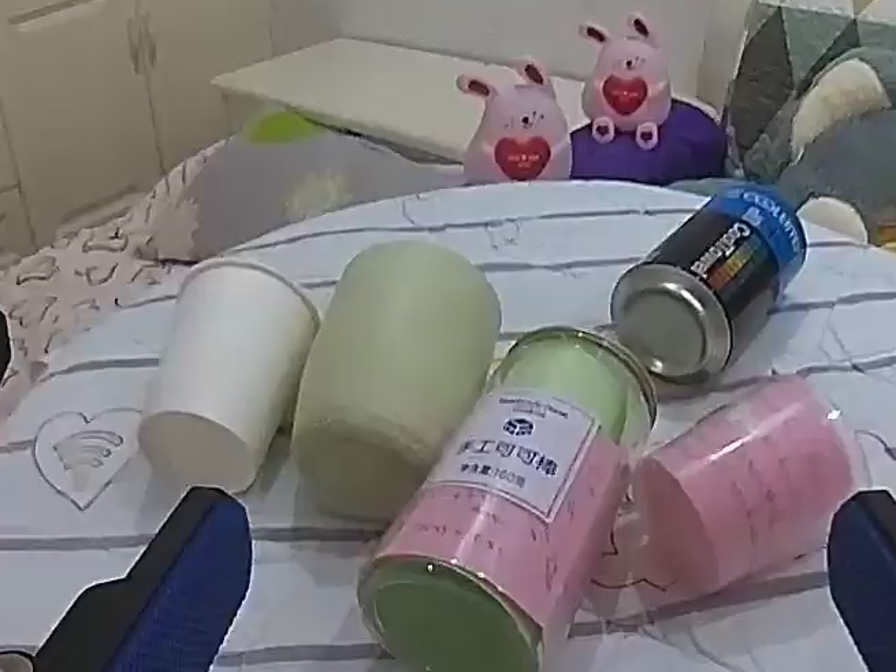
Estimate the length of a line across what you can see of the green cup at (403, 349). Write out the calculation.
Physical size ≈ 12.3 cm
Edge pixels: (342, 515), (443, 246)
Apparent size = √((443 - 342)² + (515 - 246)²) = 287 px
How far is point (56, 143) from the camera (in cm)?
176.3
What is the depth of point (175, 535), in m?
0.097
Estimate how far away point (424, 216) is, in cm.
56.5
